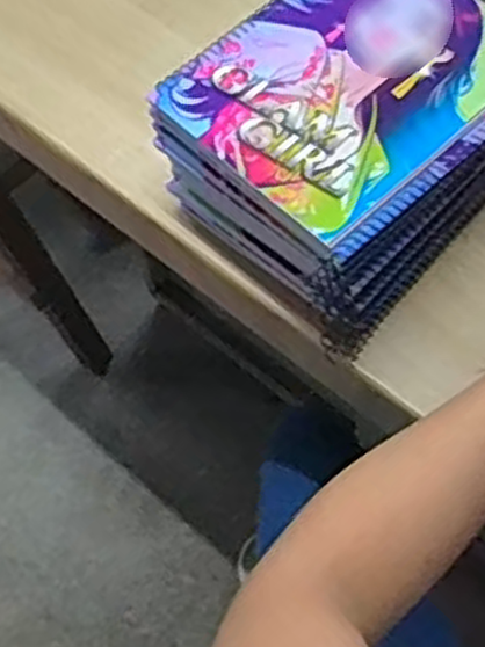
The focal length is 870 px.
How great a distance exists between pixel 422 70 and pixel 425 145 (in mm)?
58

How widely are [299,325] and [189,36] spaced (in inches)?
10.65

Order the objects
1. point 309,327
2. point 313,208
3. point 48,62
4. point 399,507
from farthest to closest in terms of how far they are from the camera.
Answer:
point 48,62 → point 309,327 → point 313,208 → point 399,507

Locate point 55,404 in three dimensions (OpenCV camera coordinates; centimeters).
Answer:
(-33.2, 14.2, 154.8)

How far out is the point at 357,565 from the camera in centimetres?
40.7

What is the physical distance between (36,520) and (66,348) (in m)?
0.320

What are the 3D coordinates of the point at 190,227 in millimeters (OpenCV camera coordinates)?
(-36, -66, 600)

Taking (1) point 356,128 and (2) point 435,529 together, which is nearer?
(2) point 435,529

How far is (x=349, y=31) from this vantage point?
1.750 ft

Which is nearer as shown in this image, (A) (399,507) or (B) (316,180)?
(A) (399,507)

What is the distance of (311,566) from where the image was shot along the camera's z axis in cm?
39.7

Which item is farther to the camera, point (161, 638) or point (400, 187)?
point (161, 638)

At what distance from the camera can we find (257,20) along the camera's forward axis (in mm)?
537

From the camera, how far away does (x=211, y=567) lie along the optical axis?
4.690 ft

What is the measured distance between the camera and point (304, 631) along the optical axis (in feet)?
1.219

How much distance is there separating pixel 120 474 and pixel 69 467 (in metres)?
0.087

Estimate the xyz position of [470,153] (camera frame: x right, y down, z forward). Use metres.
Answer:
(0.131, -0.098, 0.499)

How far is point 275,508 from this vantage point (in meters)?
0.780

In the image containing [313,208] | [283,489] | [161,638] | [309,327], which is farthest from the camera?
[161,638]

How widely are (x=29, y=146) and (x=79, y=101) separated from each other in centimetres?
5.7

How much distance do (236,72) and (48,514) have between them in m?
1.092

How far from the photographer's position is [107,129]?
0.646m

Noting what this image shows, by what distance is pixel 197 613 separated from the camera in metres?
1.389
